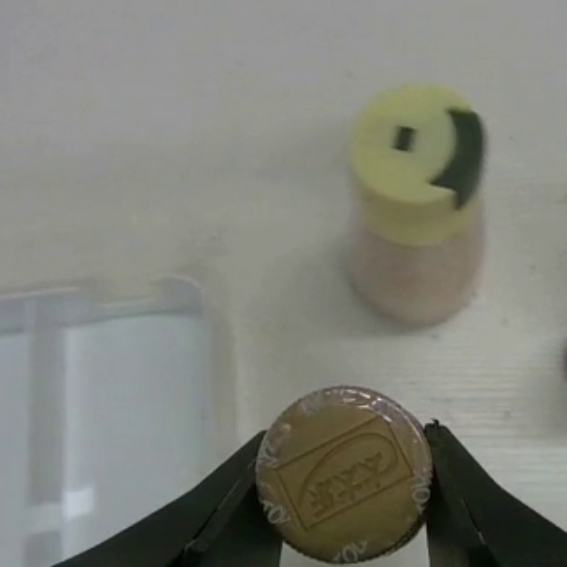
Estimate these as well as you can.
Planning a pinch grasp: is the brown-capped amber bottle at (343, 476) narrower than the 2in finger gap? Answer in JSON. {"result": true}
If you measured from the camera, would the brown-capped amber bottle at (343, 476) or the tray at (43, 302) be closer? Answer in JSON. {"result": "brown-capped amber bottle"}
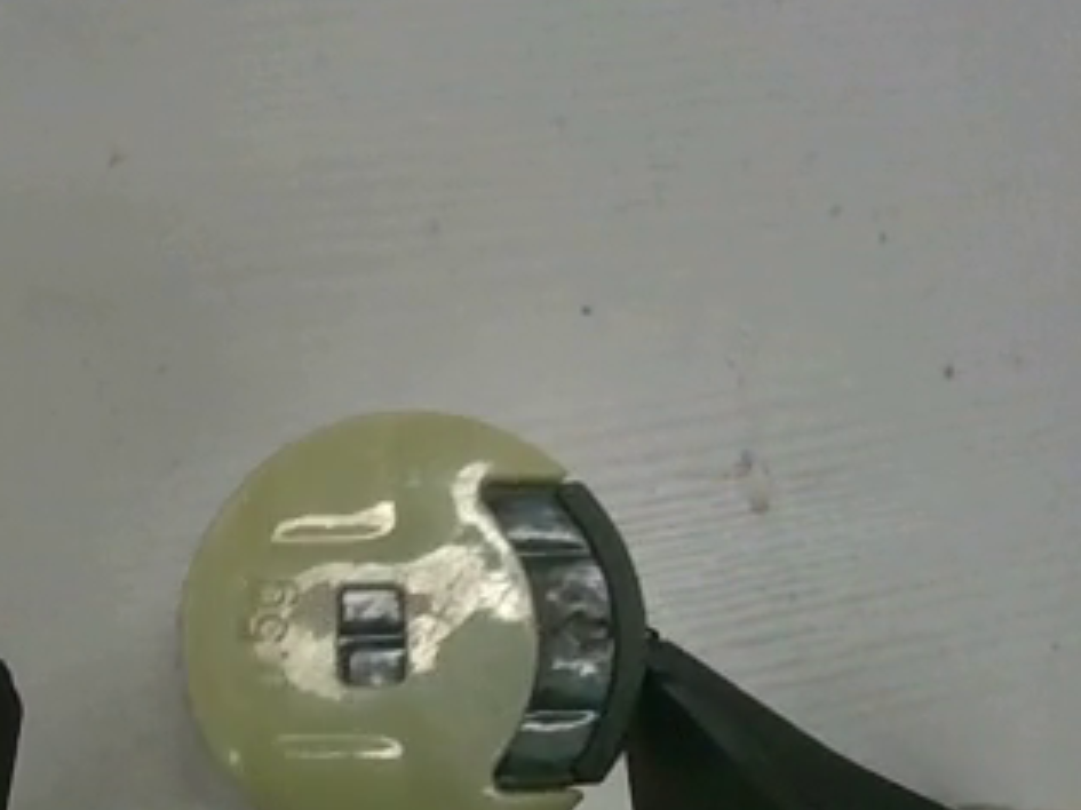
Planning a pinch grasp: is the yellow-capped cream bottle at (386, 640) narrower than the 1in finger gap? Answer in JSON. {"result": false}
